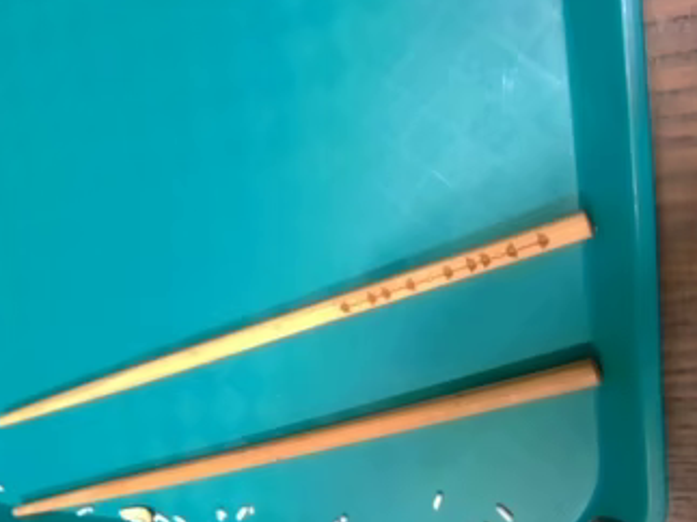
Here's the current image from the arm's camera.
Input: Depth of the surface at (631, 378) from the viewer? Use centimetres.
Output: ~19.4 cm
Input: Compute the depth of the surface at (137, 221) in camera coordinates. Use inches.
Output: ~9.6 in
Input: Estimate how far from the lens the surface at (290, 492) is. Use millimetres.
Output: ~242 mm
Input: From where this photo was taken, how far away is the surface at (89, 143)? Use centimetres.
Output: ~24.6 cm
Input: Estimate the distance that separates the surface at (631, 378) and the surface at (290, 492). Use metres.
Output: ~0.116 m
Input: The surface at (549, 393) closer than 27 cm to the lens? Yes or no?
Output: yes
